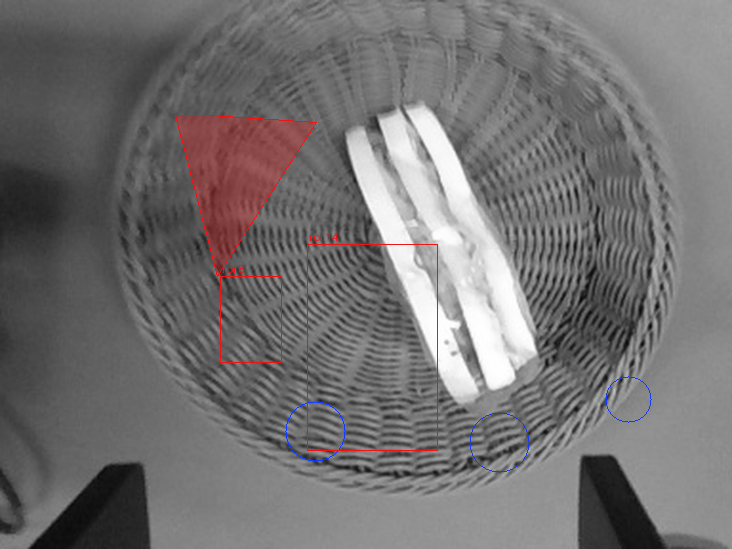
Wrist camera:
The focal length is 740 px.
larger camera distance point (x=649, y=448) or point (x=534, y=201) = point (x=649, y=448)
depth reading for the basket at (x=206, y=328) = 44.0 cm
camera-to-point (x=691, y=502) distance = 47.9 cm
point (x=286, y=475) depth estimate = 51.2 cm
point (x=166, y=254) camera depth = 41.8 cm
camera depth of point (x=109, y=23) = 41.5 cm
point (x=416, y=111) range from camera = 37.0 cm
